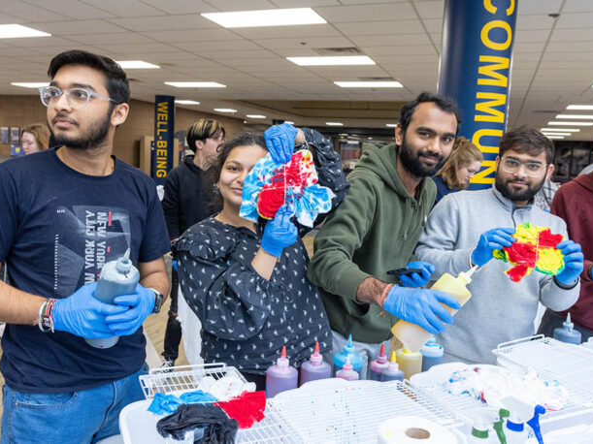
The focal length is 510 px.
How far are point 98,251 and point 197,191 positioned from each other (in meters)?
2.14

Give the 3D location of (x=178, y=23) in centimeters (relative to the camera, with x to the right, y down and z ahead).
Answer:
(-140, -235, 597)

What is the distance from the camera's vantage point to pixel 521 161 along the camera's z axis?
197cm

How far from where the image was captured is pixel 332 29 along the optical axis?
597 centimetres

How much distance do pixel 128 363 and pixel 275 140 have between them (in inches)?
31.7

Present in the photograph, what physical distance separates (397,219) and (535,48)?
228 inches

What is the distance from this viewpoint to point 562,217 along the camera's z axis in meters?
2.47

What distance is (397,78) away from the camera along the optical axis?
29.9 ft

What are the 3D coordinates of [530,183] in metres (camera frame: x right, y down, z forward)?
(0.89, -0.15, 1.97)

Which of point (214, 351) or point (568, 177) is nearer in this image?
point (214, 351)

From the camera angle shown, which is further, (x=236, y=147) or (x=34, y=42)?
(x=34, y=42)

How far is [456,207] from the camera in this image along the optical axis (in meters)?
2.05

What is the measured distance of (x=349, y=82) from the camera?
9853mm

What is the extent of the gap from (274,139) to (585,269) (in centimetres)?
145

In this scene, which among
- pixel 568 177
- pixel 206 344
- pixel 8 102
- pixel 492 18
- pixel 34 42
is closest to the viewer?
pixel 206 344

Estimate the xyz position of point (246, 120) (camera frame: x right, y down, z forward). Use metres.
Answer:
(-2.02, -4.05, 20.21)

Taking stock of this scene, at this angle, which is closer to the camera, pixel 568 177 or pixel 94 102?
pixel 94 102

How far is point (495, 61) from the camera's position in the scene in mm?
3572

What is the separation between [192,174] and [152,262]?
2008 millimetres

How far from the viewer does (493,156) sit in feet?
11.8

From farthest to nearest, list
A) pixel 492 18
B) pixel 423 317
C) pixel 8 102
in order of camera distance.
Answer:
pixel 8 102 > pixel 492 18 > pixel 423 317

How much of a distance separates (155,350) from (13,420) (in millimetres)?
2777

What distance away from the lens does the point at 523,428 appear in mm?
1224
